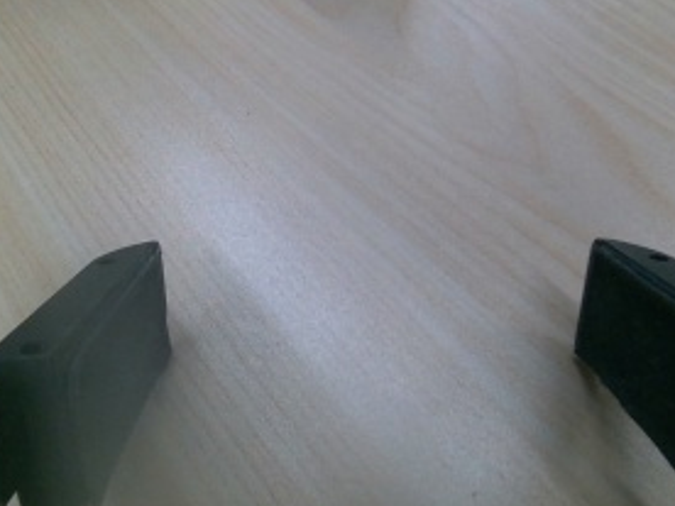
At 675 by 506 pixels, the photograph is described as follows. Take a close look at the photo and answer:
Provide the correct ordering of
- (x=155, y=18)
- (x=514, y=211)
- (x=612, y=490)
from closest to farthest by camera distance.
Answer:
(x=612, y=490) < (x=514, y=211) < (x=155, y=18)

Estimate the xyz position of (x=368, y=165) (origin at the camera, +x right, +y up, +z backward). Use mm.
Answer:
(9, 27, -161)

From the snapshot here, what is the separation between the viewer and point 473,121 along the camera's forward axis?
170 mm

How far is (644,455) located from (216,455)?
97 mm

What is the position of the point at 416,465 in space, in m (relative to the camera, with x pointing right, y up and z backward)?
(0.018, -0.048, -0.121)

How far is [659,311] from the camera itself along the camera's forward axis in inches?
3.19

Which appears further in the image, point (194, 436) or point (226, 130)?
point (226, 130)

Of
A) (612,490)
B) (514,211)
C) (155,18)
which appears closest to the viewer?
(612,490)

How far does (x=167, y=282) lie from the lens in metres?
0.141

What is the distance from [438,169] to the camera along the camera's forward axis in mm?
161

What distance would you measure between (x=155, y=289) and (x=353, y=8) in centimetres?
14.7

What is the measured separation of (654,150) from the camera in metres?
0.164

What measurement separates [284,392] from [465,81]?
0.387 ft

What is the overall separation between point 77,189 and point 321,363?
0.300ft

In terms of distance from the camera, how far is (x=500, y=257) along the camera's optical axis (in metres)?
0.146

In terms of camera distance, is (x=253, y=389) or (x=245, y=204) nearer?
(x=253, y=389)

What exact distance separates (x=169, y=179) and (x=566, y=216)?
11.7cm

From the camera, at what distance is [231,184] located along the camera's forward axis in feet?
0.519

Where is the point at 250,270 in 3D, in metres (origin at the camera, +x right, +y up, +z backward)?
(-0.024, -0.005, -0.145)

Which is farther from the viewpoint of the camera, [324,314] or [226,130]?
[226,130]

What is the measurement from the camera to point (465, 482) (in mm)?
120

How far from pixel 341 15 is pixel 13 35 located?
0.399ft

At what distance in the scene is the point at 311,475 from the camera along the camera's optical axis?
120 millimetres
